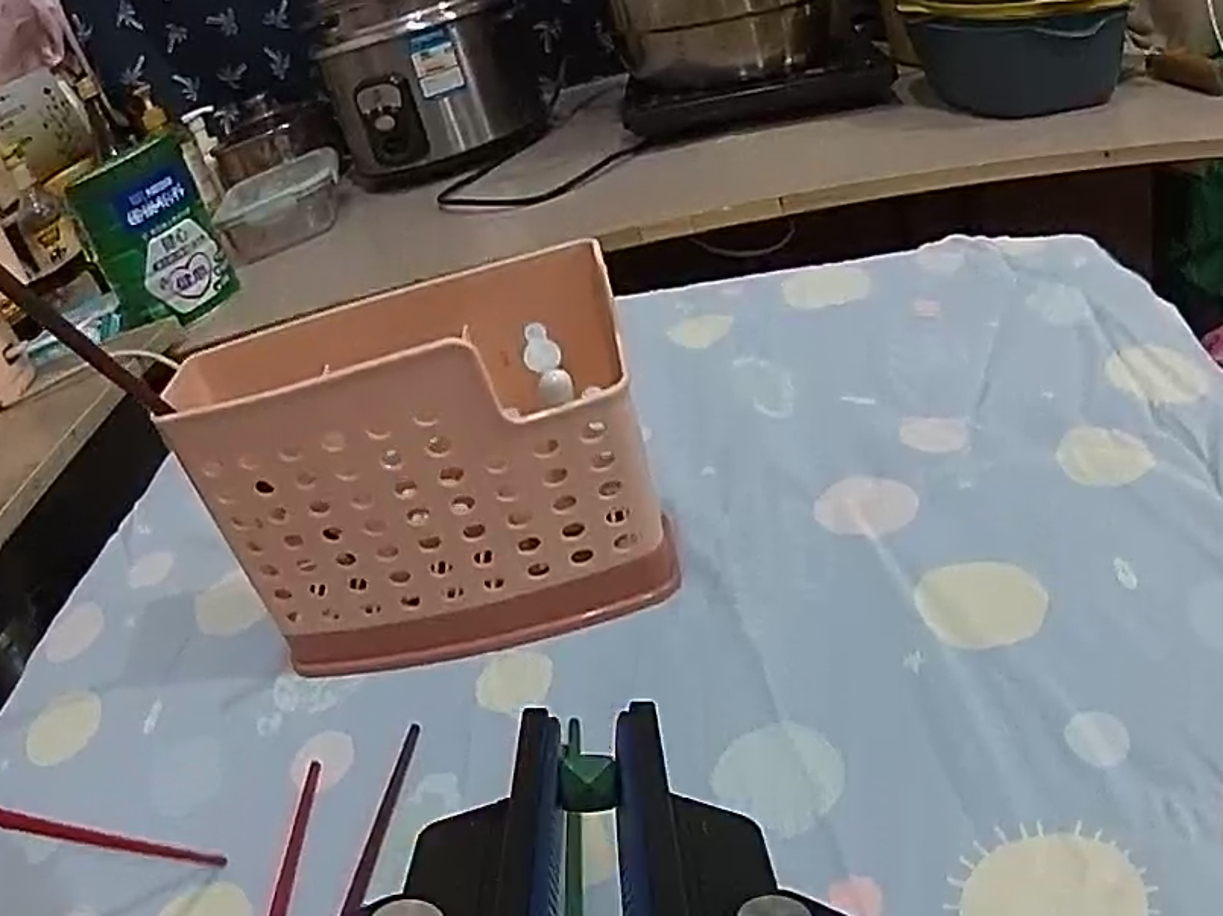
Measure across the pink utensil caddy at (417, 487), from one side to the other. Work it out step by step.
Physical size ≈ 15.8 cm
Edge pixels: (369, 300), (461, 654)
Apparent size = sqrt((461 - 369)^2 + (654 - 300)^2) = 366 px
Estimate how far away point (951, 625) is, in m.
0.347
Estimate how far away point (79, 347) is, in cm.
31.2
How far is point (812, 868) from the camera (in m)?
0.285
